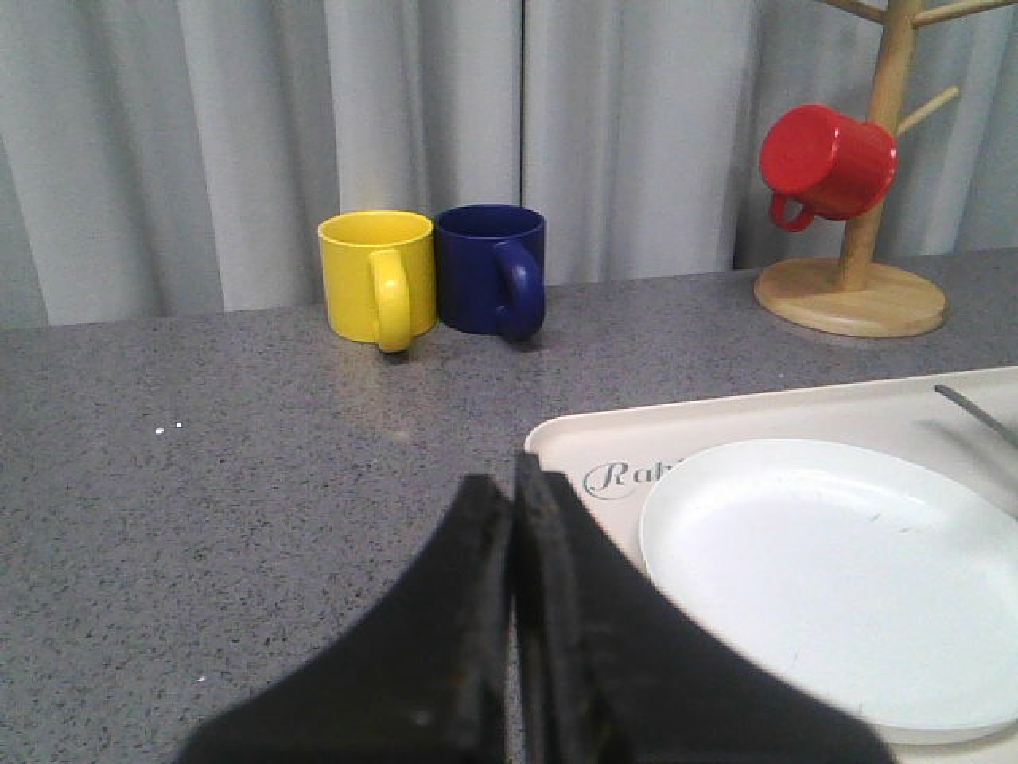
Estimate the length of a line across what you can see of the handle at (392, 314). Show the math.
True size: about 7.2 cm
Opposite edges: (386, 251), (396, 351)
Apparent size = sqrt((396 - 386)^2 + (351 - 251)^2) = 100 px
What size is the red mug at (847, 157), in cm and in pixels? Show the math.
True size: about 9.3 cm
Opposite edges: (764, 175), (896, 148)
Apparent size = sqrt((896 - 764)^2 + (175 - 148)^2) = 135 px
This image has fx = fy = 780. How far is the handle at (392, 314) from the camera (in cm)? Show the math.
Distance = focal length * true size / apparent size = 780 * 7.2 / 100 = 56.2 cm
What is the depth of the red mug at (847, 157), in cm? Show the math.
Distance = focal length * true size / apparent size = 780 * 9.3 / 135 = 53.7 cm
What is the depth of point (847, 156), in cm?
53.7
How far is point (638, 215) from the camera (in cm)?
69.5
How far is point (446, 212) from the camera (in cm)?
63.9
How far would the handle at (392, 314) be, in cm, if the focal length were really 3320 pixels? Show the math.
Distance = focal length * true size / apparent size = 3320 * 7.2 / 100 = 239.0 cm
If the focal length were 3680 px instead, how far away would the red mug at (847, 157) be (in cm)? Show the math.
Distance = focal length * true size / apparent size = 3680 * 9.3 / 135 = 253.5 cm
